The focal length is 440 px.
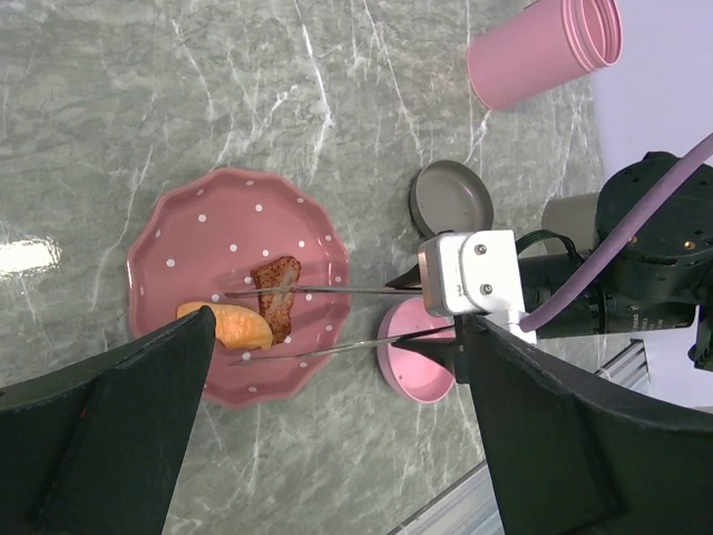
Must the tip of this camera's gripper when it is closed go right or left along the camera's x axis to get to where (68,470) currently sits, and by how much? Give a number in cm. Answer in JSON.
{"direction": "left", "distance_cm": 4.4}

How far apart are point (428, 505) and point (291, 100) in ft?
1.538

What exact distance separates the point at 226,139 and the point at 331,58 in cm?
15.7

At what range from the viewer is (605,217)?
20.9 centimetres

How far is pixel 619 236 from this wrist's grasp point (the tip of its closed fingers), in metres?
0.130

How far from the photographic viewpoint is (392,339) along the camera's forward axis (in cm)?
36.8

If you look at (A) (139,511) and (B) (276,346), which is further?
(B) (276,346)

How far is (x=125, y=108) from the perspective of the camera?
0.332 meters

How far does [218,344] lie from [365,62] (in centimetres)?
34.0

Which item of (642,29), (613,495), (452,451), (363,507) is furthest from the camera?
(642,29)

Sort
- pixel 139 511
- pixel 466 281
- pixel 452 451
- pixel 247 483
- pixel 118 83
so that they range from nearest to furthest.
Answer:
pixel 139 511 < pixel 466 281 < pixel 118 83 < pixel 247 483 < pixel 452 451

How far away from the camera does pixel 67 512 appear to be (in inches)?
3.02

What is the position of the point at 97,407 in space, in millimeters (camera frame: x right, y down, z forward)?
(-50, 27, 84)

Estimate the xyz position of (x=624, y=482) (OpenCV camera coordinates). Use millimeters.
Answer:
(38, 30, 61)

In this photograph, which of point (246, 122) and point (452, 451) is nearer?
point (246, 122)

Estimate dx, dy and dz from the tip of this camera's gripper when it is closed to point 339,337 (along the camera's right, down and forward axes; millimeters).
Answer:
(-10, 49, 289)

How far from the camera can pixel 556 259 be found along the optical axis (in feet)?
0.927

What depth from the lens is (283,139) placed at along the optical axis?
0.414 m

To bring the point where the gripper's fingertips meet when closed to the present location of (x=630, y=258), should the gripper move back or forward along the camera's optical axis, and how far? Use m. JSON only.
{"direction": "forward", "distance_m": 0.056}

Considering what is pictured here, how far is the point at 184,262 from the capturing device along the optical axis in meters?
0.344

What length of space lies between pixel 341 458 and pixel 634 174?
35.6 cm

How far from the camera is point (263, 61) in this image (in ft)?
1.330

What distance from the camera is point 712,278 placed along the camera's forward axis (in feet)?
0.699

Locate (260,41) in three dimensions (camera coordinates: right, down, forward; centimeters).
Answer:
(-8.9, -21.4, 40.5)

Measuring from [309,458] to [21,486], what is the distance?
0.375 metres

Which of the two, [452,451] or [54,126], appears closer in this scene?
[54,126]

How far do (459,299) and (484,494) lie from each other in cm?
45.8
